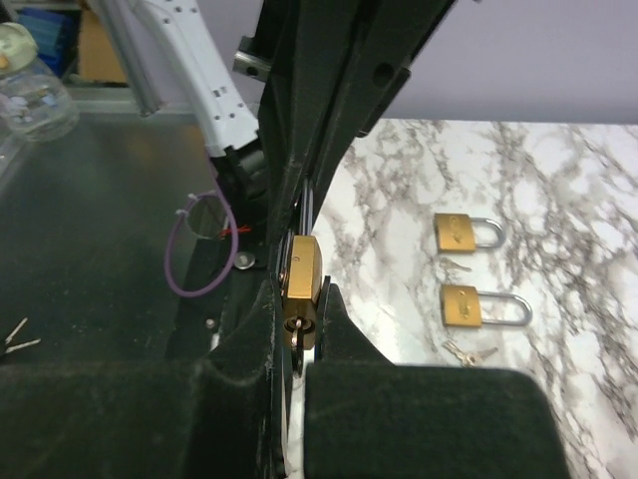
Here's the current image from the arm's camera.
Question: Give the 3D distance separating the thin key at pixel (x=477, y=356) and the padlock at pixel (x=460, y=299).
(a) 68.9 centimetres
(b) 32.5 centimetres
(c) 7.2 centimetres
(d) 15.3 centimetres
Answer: (c)

